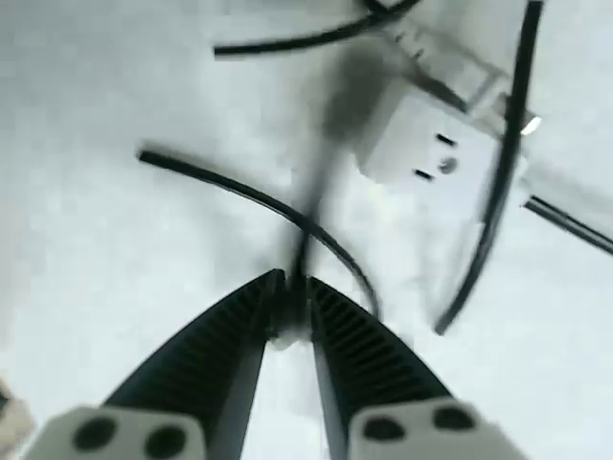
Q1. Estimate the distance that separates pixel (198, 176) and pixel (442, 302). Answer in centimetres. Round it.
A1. It's about 11 centimetres.

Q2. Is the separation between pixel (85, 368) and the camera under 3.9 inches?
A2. no

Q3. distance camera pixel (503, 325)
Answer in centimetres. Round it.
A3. It's 19 centimetres away.

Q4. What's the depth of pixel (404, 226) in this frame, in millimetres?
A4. About 165 millimetres.

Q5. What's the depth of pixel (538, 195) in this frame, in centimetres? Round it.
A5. That's 16 centimetres.

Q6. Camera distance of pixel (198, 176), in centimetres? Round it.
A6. About 15 centimetres.

